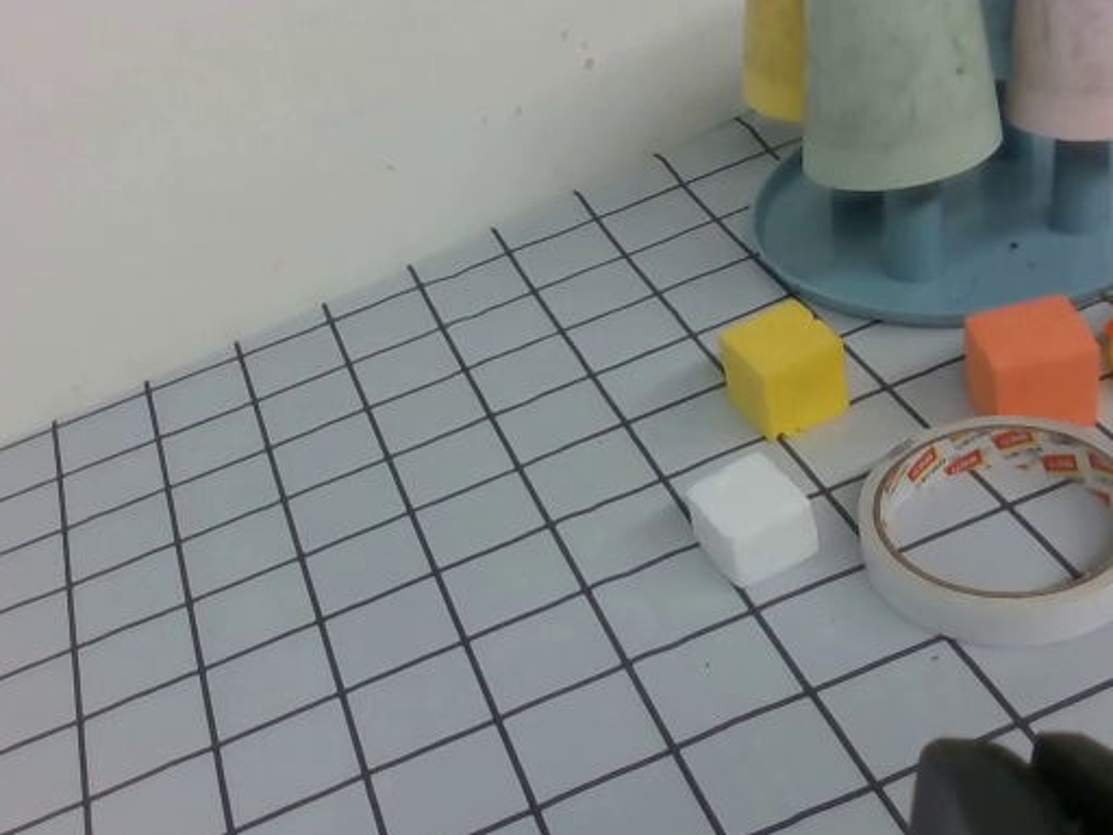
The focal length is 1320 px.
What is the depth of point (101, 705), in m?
0.500
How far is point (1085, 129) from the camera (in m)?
0.511
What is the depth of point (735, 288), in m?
0.595
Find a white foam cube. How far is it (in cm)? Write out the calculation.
Position in the image: (753, 518)
Endpoints: (726, 466), (779, 571)
Apparent span = √((779 - 726)² + (571 - 466)²) = 118 px
True span ≈ 4.1 cm
Depth = focal length × true span / apparent span = 1320 × 4.1 / 118 = 45.9 cm
